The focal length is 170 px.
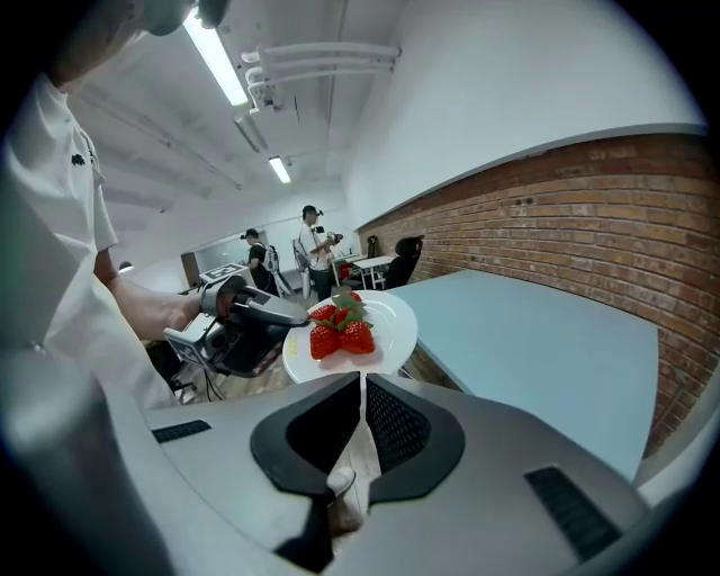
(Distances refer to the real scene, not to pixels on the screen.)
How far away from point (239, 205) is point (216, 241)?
110.7 cm

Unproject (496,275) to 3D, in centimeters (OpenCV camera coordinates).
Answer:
(83.4, -7.2, 88.7)

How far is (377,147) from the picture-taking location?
67.20 inches

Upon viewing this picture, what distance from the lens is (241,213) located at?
3.57 meters

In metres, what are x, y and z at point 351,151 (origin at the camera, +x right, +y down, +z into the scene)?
(-0.176, -2.484, 2.636)

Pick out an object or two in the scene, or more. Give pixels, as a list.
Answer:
- table (530, 338)
- plate (387, 326)

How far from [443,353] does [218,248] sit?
519.3cm

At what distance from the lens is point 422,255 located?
5.540 feet

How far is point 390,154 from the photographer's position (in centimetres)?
148.4

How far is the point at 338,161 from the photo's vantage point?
3.16 m

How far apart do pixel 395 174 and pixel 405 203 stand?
0.31 metres

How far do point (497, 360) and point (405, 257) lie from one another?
98.3cm

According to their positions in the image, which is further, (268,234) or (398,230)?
(268,234)

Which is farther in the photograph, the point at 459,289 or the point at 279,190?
the point at 279,190

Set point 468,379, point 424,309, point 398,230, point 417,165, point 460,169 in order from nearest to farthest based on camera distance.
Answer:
point 468,379
point 424,309
point 460,169
point 417,165
point 398,230

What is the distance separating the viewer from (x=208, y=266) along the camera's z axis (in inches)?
143.45

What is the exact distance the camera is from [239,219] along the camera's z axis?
11.793ft

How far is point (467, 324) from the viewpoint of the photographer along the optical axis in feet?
1.69
